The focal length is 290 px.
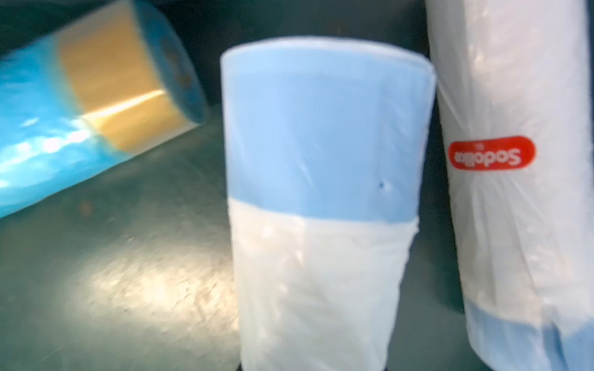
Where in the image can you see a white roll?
(320, 289)

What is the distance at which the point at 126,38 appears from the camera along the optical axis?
0.084 meters

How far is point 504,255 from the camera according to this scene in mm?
98

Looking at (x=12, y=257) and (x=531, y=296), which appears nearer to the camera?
(x=531, y=296)

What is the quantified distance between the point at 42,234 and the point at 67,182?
0.164 feet

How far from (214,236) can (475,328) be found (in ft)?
0.372

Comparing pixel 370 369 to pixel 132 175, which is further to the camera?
pixel 132 175

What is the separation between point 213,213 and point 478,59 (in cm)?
11.3

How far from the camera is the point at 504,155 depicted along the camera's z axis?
0.094 metres

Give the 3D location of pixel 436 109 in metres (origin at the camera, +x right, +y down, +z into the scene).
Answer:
(0.061, -0.031, 0.128)

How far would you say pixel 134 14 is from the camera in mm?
84

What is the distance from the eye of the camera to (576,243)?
93 mm

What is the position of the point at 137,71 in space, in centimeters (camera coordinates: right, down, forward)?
(-4.7, -3.1, 8.6)

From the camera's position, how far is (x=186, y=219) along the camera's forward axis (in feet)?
0.431

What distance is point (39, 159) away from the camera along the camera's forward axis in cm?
9.2

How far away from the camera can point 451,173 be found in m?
0.112

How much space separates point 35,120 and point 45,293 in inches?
3.54

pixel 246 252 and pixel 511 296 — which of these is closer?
pixel 246 252
